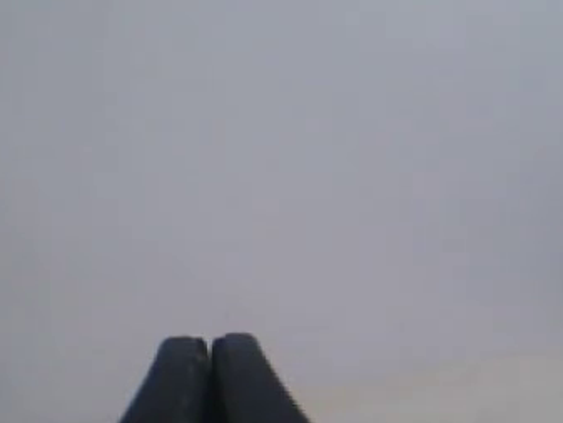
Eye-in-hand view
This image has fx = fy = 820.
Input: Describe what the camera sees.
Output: The view is mostly a plain, blurry, pale grey surface with a slight purple tint. Two dark gripper fingers sit close together at the bottom, and a paler beige area shows in the lower right corner.
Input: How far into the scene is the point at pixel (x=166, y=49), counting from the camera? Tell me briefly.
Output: Roughly 63.8 cm from the viewpoint.
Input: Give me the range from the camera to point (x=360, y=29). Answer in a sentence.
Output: It's 65.5 cm away.
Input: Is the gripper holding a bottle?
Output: No, there is no bottle in the gripper.
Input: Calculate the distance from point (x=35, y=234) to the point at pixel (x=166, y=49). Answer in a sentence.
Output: I get 18.9 cm.
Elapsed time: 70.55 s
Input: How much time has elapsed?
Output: 70.55 s
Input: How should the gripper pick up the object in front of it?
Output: No distinct object is visible to grasp; look around first.
